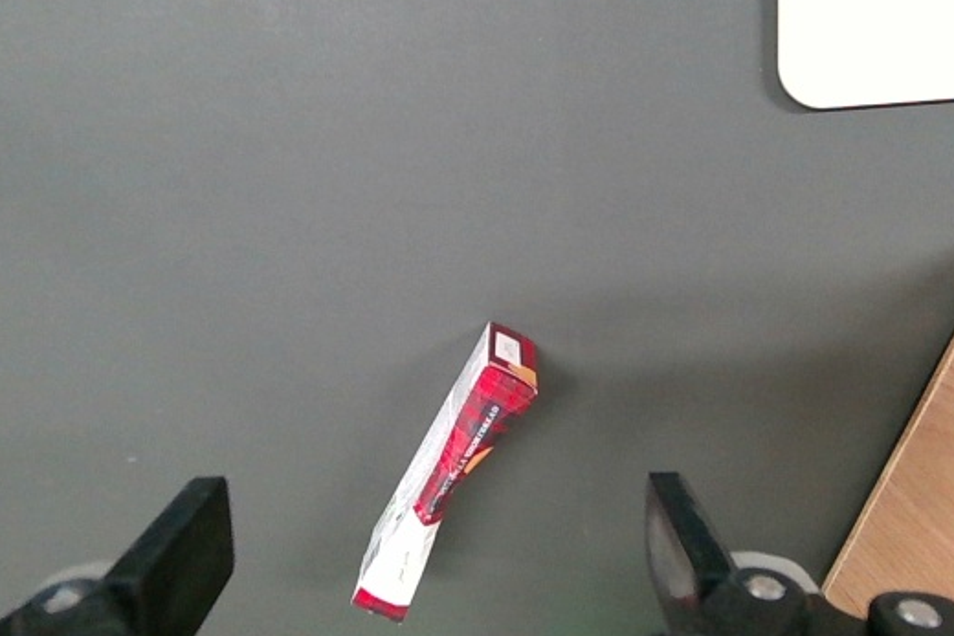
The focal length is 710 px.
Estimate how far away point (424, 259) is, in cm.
56.4
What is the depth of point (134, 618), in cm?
11.0
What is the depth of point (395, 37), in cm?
53.0
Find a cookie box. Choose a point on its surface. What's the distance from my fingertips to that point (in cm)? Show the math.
Where the fingertips would meet: pixel (433, 481), depth ≈ 16.3 cm
Cookie box: pixel (450, 466), depth ≈ 48.5 cm
Forward = object depth - fingertip depth = 48.5 - 16.3 = 32.2 cm
Right of the fingertips ≈ -1.2 cm
Down from the fingertips ≈ 9.3 cm
Total distance = √(forward² + right² + down²) = √(32.2² + (-1.2)² + 9.3²) = 33.5 cm
